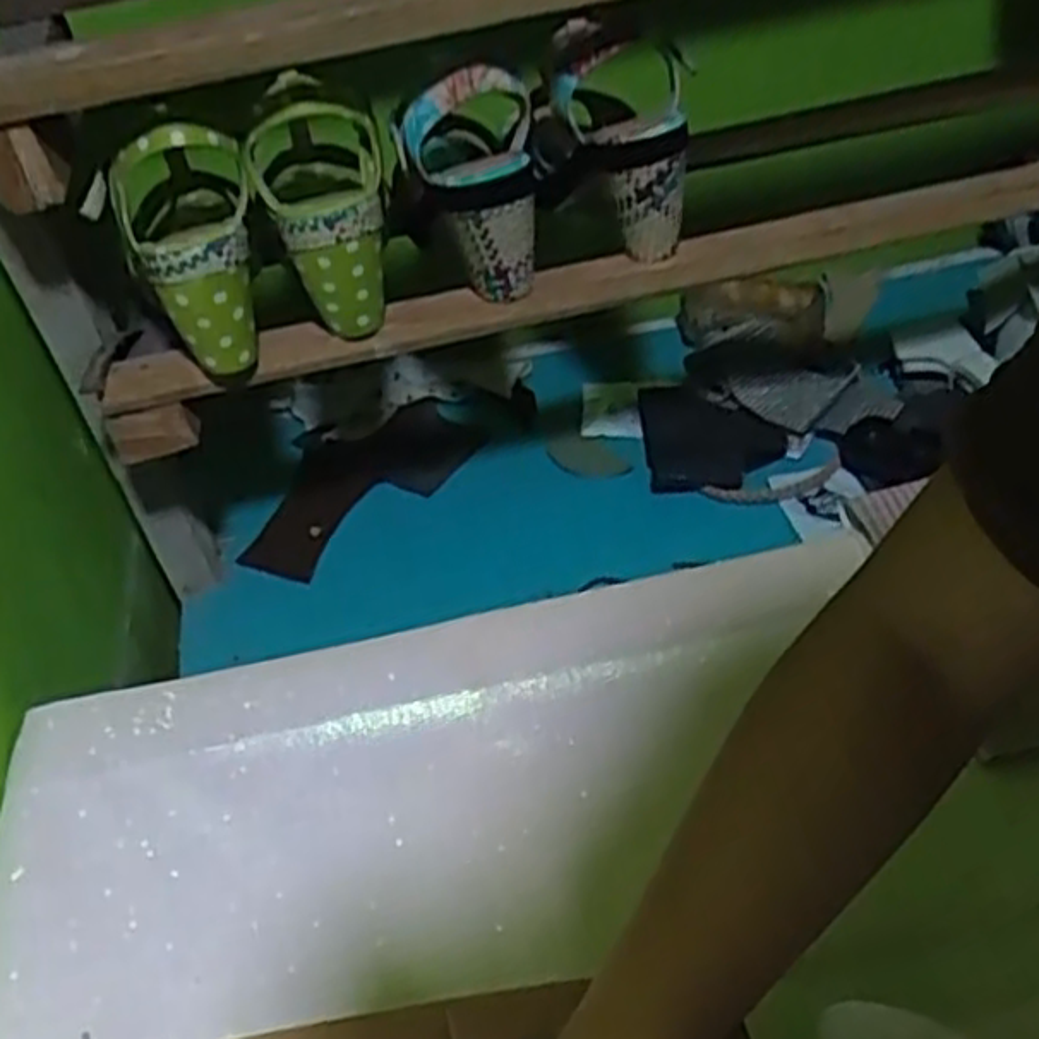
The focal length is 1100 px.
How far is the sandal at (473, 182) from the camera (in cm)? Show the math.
Endpoints: (477, 62), (488, 301)
Actual size: about 14.6 cm
Apparent size = sqrt((488 - 477)^2 + (301 - 62)^2) = 239 px
Distance = focal length * actual size / apparent size = 1100 * 14.6 / 239 = 67.2 cm
